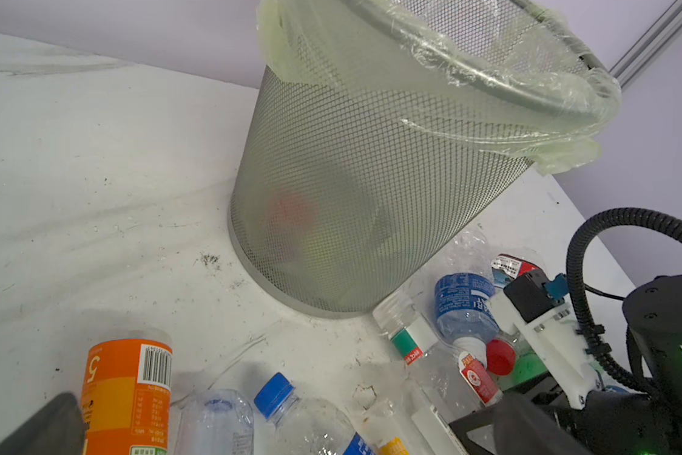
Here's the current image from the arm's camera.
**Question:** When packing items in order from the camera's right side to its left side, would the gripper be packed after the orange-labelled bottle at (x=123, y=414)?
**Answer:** no

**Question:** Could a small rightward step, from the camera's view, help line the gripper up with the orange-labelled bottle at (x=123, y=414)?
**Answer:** no

